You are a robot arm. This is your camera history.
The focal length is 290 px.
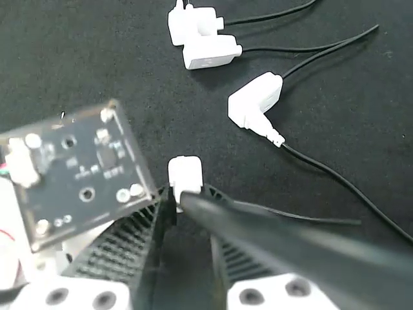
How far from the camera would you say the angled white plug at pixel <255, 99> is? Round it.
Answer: 25 centimeters.
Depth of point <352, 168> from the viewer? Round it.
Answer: 24 centimeters.
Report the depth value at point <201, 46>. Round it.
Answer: 27 centimeters.
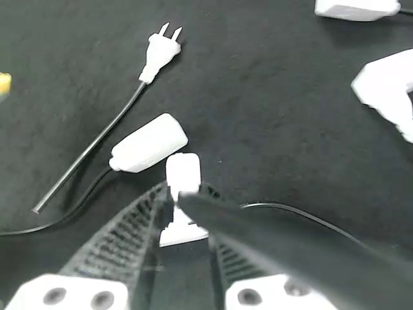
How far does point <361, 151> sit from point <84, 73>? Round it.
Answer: 23 centimeters.
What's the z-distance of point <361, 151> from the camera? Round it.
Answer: 21 centimeters.
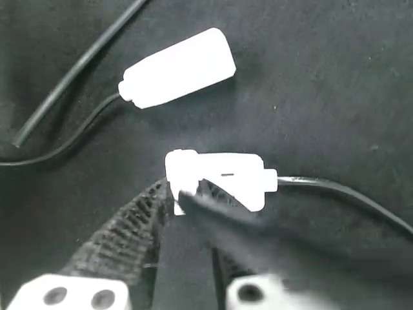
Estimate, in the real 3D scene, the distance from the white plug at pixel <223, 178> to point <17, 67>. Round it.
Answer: 13 centimeters.
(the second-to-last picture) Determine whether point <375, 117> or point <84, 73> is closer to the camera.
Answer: Point <375, 117>.
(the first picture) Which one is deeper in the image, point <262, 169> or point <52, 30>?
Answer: Point <52, 30>.
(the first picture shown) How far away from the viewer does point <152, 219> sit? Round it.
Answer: 11 centimeters.
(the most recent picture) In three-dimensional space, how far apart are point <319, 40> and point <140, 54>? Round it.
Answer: 9 centimeters.
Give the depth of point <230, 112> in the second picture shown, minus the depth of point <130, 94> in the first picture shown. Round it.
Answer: -6 centimeters.
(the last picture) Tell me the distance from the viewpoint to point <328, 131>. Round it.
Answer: 16 centimeters.
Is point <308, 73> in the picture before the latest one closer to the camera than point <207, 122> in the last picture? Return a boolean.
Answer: False
